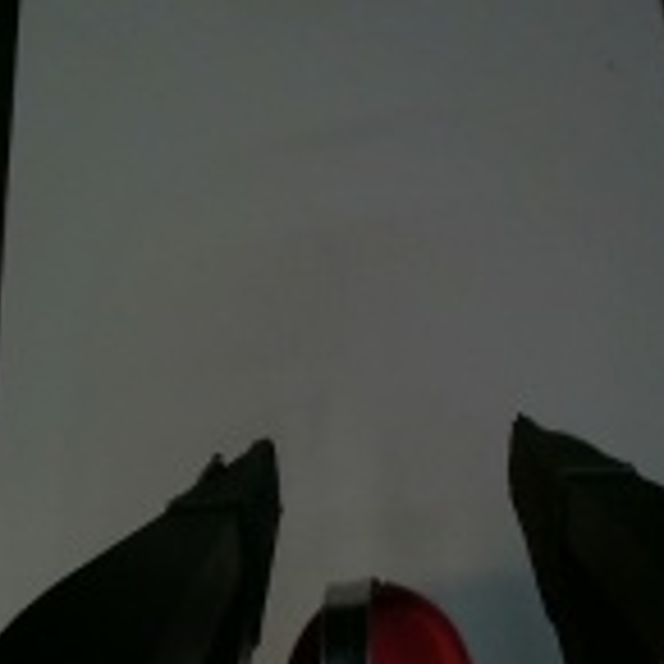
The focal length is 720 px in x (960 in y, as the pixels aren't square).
dist the point at (332, 176) to the white board near (322, 212) (cm)? Digits only.
=> 1.2
Give me the range from the camera to the white board near (322, 212). (in cm) Digits only.
=> 26.4
If I'm looking through this camera, how far away is the point at (199, 643) (cm)? Digits only.
=> 9.2
